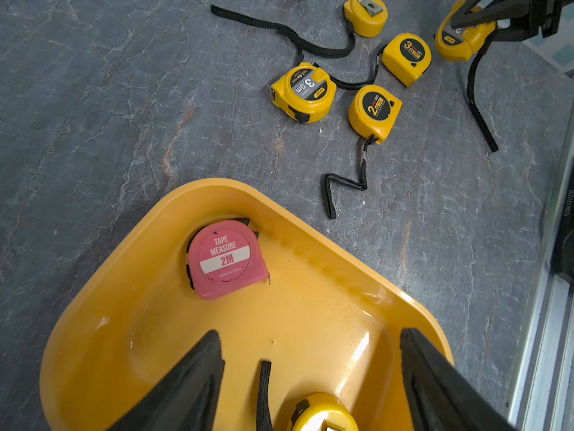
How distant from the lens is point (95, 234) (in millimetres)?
226

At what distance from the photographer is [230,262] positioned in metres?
0.208

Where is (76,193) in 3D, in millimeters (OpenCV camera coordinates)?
(-187, -19, 233)

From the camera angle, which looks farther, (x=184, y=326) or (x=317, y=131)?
(x=317, y=131)

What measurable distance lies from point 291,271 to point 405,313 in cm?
10.3

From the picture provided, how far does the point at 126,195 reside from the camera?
23.7 cm

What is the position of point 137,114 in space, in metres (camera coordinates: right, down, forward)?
(-0.151, -0.097, 0.258)

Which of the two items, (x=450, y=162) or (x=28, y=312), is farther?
(x=450, y=162)

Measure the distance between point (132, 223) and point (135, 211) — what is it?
0.010m

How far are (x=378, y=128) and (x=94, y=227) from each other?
29.0cm

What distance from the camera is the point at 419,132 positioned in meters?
0.298

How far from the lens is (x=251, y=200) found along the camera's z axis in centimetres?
18.9

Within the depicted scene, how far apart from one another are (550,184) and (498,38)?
0.657 feet

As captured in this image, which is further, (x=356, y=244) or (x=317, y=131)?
(x=317, y=131)

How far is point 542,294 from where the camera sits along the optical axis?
0.857 feet

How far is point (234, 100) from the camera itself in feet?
0.905

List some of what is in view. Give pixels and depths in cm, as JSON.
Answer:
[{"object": "pink tape measure", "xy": [225, 257], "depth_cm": 20.9}]

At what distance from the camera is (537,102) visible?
0.340 meters
